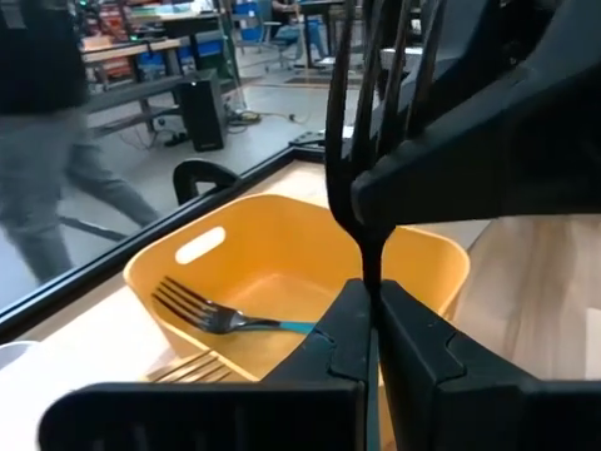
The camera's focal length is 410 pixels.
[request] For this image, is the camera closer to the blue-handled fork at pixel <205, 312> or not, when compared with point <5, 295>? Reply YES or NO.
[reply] YES
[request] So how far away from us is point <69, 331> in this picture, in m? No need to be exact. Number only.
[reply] 0.36
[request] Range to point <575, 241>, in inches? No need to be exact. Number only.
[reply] 15
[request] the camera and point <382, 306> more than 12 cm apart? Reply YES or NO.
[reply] NO
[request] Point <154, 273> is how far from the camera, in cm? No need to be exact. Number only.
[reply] 30
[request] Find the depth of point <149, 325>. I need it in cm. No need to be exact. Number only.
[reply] 35
